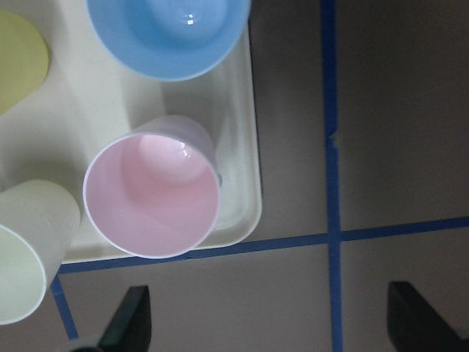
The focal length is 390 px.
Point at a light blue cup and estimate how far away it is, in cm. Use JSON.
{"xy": [167, 7], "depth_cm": 24.8}
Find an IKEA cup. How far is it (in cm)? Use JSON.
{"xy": [151, 192], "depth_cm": 28.1}
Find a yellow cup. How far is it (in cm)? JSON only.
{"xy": [0, 66], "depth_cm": 19.8}
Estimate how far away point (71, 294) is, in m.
0.34
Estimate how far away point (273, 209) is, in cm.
31.4
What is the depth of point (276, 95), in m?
0.28
